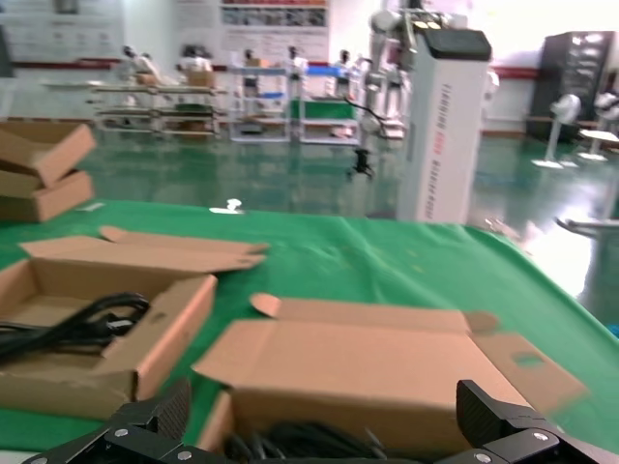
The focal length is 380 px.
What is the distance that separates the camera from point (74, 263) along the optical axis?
1.578ft

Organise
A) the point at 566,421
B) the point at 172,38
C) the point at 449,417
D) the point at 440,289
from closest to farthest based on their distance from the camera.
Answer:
the point at 449,417 → the point at 566,421 → the point at 440,289 → the point at 172,38

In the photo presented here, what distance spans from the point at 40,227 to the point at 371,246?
0.63m

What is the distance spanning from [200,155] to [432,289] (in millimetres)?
4614

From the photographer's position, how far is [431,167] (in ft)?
4.93

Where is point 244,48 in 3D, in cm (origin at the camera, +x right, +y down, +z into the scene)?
(-101.5, -279.7, 568.9)

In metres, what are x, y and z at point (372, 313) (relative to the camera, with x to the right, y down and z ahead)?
(0.079, 0.103, 0.491)

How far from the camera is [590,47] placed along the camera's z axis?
4624mm

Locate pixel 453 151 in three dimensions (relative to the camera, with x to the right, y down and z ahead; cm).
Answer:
(55.5, -32.4, 148.0)

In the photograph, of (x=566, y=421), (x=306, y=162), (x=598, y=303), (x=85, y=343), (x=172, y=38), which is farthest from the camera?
(x=172, y=38)

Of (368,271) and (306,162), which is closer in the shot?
(368,271)

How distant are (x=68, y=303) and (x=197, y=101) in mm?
5776

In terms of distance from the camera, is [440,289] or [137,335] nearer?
[137,335]

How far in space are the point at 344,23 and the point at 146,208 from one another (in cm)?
547.3

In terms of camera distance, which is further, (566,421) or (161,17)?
(161,17)

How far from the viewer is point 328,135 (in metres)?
5.22

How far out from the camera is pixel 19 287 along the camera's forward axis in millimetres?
471

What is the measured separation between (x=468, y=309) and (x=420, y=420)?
263 mm

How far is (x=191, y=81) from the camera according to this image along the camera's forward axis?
5.49 m

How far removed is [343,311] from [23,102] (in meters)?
7.58

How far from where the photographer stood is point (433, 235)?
771 mm

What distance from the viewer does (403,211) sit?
171.2 cm

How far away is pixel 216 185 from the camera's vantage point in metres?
3.58
